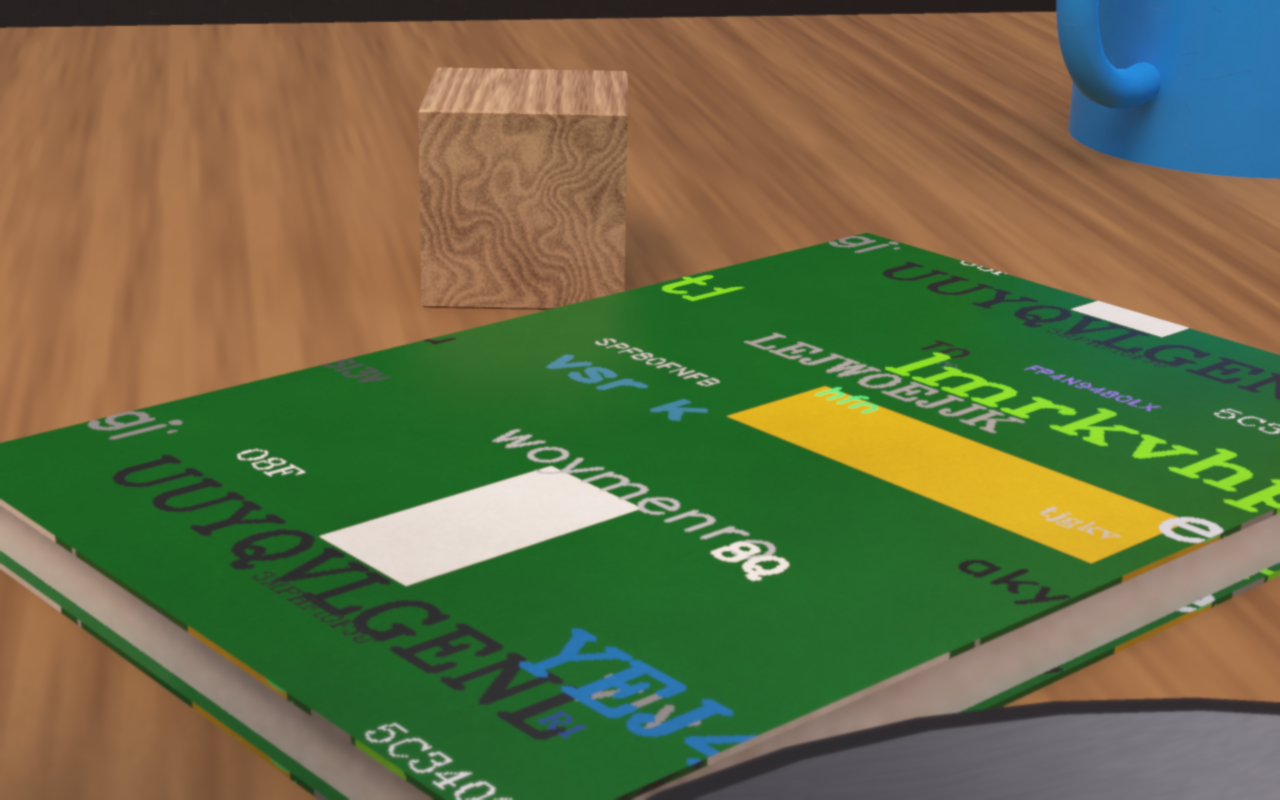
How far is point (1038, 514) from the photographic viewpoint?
0.306 m

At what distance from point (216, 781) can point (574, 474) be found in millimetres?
82

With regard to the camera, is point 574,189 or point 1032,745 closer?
point 1032,745

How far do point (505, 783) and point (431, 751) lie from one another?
0.011 metres

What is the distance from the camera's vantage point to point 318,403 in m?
0.342

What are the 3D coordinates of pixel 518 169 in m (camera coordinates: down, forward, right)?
(-0.045, 0.418, -0.024)

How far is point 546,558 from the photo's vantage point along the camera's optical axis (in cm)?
28.8

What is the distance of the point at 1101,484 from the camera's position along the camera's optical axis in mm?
317

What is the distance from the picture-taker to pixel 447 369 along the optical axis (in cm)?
35.9

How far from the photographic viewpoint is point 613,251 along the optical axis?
16.68 inches

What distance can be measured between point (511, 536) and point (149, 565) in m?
0.049

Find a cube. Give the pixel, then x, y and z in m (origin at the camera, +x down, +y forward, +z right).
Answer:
[522,187], at (-0.042, 0.419, -0.023)

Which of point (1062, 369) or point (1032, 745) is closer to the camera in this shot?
point (1032, 745)

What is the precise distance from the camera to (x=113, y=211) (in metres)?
0.491

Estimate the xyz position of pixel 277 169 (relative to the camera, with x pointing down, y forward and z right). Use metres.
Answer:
(-0.057, 0.530, -0.090)

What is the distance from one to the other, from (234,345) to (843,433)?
130 millimetres

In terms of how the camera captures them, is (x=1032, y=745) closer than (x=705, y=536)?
Yes

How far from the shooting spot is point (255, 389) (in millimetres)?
348
